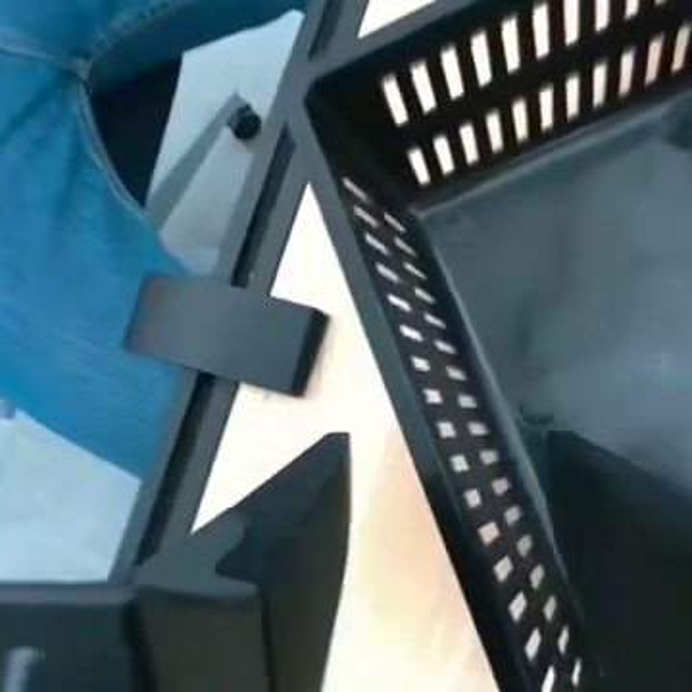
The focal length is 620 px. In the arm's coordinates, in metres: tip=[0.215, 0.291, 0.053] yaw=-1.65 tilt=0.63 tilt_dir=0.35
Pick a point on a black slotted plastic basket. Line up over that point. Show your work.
Black slotted plastic basket: pixel (660, 191)
Going straight down, the gripper lands at: (447, 454)
Error right in the image ≈ 0.046 m
Error up in the image ≈ 0.069 m
Image right, in the arm's axes = (cos(yaw), sin(yaw)) = (cos(-1.65), sin(-1.65)) = (-0.079, -0.997)
Image up, in the arm's axes = (-sin(yaw), cos(yaw)) = (0.997, -0.079)
Move = error right × image right + error up × image up = 0.046 × (-0.079, -0.997) + 0.069 × (0.997, -0.079) = (0.065, -0.051) m
Goal = tip + move = (0.215, 0.291) + (0.065, -0.051) = (0.280, 0.240) m
Distance to move = √(0.065² + (-0.051)²) = 0.083 m
Lined up to begin with (within 0.02 m)? 0.083 ≥ 0.02, so no
